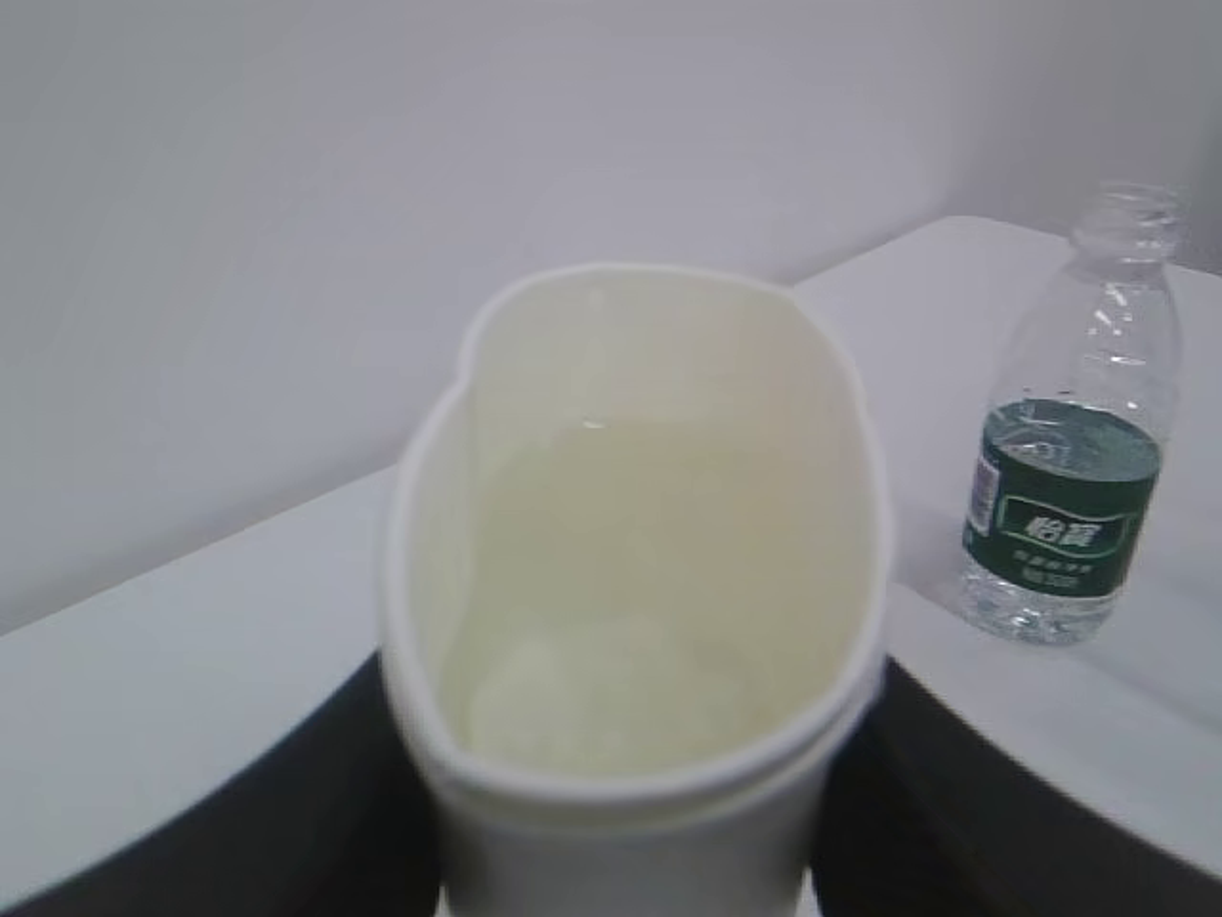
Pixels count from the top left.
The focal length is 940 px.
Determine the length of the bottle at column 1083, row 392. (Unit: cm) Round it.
Around 18 centimetres, longest side.
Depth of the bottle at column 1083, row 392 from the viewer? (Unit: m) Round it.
Around 0.33 metres.
